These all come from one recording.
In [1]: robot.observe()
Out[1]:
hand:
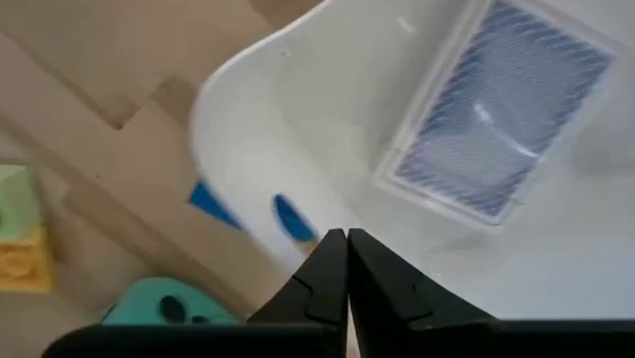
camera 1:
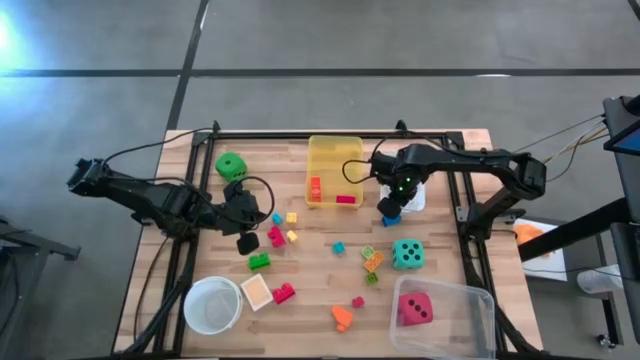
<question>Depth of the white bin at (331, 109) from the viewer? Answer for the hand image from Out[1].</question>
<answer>16.9 cm</answer>
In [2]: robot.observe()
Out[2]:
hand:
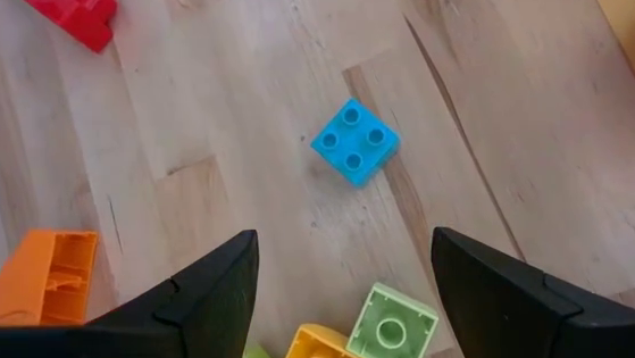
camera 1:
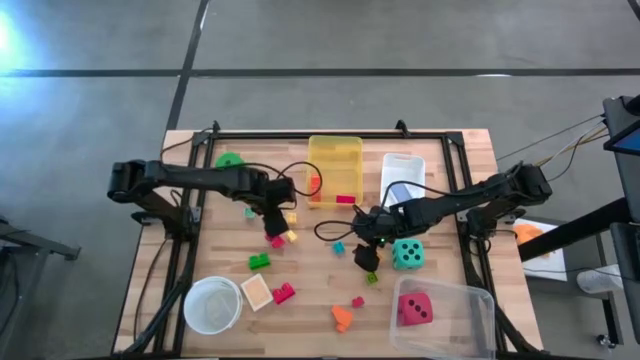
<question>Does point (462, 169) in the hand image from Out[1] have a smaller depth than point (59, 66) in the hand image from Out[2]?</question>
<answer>yes</answer>
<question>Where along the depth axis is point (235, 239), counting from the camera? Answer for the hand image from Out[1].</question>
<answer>20.1 cm</answer>
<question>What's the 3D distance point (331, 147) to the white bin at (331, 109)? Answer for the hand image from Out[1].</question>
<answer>1.8 cm</answer>
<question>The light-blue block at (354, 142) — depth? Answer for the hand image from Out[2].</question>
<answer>18.3 cm</answer>
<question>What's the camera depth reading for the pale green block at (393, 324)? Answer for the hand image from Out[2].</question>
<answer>16.8 cm</answer>
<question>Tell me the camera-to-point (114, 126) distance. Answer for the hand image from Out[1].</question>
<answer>17.8 cm</answer>
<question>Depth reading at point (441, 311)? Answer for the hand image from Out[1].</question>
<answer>6.0 cm</answer>
